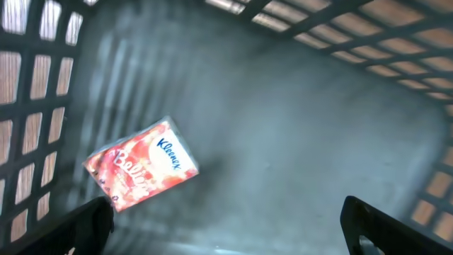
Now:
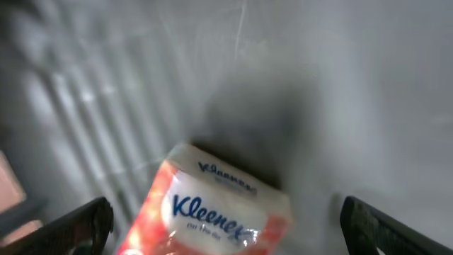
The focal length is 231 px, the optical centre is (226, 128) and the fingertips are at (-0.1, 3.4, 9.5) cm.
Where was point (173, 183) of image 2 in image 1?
[165, 132]
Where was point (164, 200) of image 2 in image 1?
[156, 137]
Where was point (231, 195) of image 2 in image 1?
[183, 151]
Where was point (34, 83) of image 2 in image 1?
[108, 38]
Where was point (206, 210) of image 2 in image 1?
[171, 150]
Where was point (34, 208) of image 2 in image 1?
[65, 101]
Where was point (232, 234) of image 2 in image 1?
[174, 165]
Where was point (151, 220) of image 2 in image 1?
[144, 142]
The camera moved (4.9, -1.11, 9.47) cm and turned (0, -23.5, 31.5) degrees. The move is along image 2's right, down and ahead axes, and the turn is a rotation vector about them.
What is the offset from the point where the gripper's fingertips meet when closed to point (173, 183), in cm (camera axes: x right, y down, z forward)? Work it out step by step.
Same point in image 1: (165, 132)
Lens distortion: small
With the camera's turn undone = (165, 132) rotated by (0, 23.5, -31.5) degrees = (268, 137)
Parallax in x = 268 − 173 = 95 px
Pixels from centre = 268 − 226 = 42 px
Depth = (focal length × move right − pixels from centre × move ahead) ÷ parallax = (231 × 4.9 − 42 × 9.47) ÷ 95 = (1131.9 − 397.74) ÷ 95 = 734.16 ÷ 95 = 7.7 cm
Right of the camera = (x − centre x) × depth ÷ focal length = (173 − 226) × 7.7 ÷ 231 = -1.8 cm
Down from the camera = (y − centre y) × depth ÷ focal length = (183 − 128) × 7.7 ÷ 231 = 1.8 cm
Offset = (right, down, depth) − fingertips = (-1.8, 1.8, 7.7) − (-0.1, 3.4, 9.5) = (-1.7, -1.6, -1.8) cm
Would the fingertips close on that exact spot? no
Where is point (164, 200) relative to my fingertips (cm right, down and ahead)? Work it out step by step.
Same point in image 1: (156, 137)
Lens distortion: small
With the camera's turn undone = (156, 137) rotated by (0, 23.5, -31.5) degrees = (263, 146)
Parallax in x = 263 − 164 = 99 px
Pixels from centre = 263 − 226 = 37 px
Depth = (focal length × move right − pixels from centre × move ahead) ÷ parallax = (231 × 4.9 − 37 × 9.47) ÷ 99 = (1131.9 − 350.39) ÷ 99 = 781.51 ÷ 99 = 7.9 cm
Right of the camera = (x − centre x) × depth ÷ focal length = (164 − 226) × 7.9 ÷ 231 = -2.1 cm
Down from the camera = (y − centre y) × depth ÷ focal length = (200 − 128) × 7.9 ÷ 231 = 2.5 cm
Offset = (right, down, depth) − fingertips = (-2.1, 2.5, 7.9) − (-0.1, 3.4, 9.5) = (-2.0, -0.9, -1.6) cm
Would the fingertips close on that exact spot? maybe
